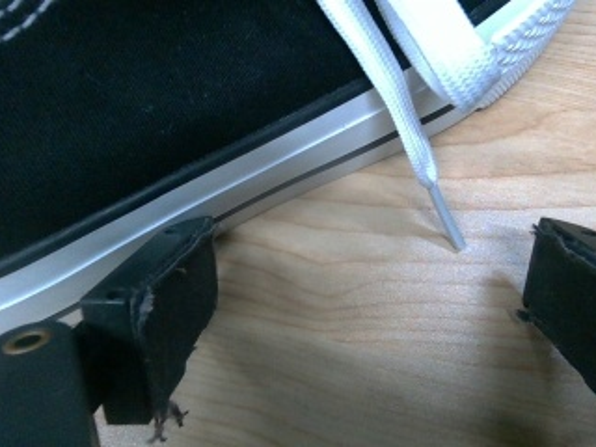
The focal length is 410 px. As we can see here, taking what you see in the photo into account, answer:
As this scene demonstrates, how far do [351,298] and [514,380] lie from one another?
0.043m

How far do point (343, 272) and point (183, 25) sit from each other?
6.7 cm

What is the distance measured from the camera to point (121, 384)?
6.3 cm

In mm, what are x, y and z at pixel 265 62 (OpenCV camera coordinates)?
(-7, -34, 85)

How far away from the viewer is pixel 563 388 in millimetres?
90

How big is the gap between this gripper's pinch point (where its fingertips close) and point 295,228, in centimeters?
2.0

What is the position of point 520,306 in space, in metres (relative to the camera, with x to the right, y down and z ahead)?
(0.057, 0.021, 0.099)

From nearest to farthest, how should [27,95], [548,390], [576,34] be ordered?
[27,95]
[548,390]
[576,34]

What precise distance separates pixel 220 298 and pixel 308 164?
0.136 feet

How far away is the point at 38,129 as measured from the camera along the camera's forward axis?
0.072 metres

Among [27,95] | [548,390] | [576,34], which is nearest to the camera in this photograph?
[27,95]

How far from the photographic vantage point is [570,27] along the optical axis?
14.4cm

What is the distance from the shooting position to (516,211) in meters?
0.111

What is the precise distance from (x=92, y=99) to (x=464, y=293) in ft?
0.306

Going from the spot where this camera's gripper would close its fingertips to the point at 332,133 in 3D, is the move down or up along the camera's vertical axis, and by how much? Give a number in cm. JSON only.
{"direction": "up", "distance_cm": 2.8}

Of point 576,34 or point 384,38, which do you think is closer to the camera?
point 384,38

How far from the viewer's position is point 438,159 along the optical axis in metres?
0.121

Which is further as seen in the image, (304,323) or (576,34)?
(576,34)

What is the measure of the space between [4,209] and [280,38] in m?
0.061

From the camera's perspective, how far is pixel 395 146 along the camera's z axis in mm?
118

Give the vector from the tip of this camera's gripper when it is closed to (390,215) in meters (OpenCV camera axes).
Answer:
(0.008, -0.009, 0.003)

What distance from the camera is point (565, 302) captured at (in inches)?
2.90

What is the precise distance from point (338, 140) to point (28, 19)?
64 mm

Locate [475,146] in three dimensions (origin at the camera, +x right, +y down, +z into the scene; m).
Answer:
(0.056, -0.024, 0.122)

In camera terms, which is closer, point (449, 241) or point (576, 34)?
point (449, 241)

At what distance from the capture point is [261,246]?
4.45 inches

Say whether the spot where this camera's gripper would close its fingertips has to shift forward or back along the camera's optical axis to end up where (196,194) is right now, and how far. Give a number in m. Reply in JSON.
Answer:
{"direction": "back", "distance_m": 0.021}
